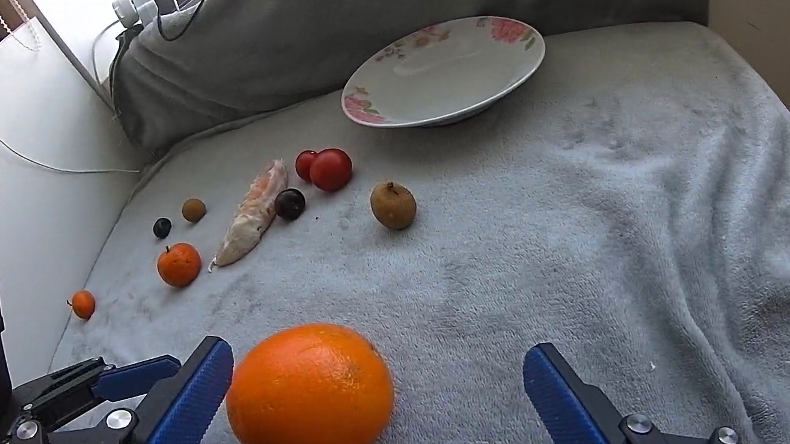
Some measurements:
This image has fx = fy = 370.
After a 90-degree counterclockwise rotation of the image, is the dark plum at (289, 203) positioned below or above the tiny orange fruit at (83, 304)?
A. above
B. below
A
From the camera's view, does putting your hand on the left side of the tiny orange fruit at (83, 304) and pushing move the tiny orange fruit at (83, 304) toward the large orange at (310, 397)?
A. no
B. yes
B
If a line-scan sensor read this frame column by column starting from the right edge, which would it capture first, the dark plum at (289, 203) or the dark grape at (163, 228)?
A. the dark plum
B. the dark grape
A
